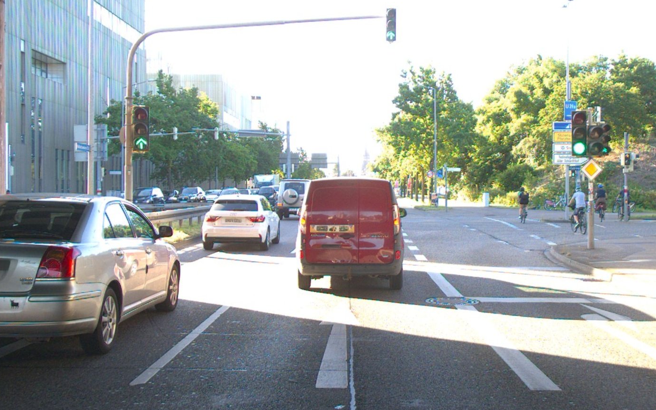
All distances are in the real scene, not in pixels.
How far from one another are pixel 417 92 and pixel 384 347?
61068mm

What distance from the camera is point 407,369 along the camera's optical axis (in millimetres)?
6930

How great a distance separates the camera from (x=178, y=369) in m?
6.81

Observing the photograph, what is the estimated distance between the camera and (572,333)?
8.50 m

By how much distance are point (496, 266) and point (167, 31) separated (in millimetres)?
10407

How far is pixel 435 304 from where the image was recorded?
35.0 ft

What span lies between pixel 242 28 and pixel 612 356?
48.7 feet

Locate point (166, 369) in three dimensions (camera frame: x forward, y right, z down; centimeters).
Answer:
(678, -140, 137)

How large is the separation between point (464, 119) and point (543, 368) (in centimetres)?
6002

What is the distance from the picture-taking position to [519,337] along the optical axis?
327 inches

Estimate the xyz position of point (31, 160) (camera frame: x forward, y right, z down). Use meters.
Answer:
(62.98, -23.83, -3.40)

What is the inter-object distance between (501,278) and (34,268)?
9406 millimetres

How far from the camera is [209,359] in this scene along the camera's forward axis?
23.7 ft

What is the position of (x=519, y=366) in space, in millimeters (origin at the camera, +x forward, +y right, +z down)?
(6945, 1760, 1413)

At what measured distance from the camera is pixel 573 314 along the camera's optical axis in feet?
32.2

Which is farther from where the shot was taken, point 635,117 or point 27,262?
point 635,117

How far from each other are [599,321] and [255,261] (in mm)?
9439

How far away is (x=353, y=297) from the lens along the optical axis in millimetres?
11575

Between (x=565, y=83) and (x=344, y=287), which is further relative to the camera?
(x=565, y=83)

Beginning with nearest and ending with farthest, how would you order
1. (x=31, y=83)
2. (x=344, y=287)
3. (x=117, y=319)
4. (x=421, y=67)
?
(x=117, y=319), (x=344, y=287), (x=31, y=83), (x=421, y=67)

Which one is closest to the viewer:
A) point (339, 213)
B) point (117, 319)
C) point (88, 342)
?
point (88, 342)

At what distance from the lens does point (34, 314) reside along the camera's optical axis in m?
6.19

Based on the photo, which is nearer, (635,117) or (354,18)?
(354,18)
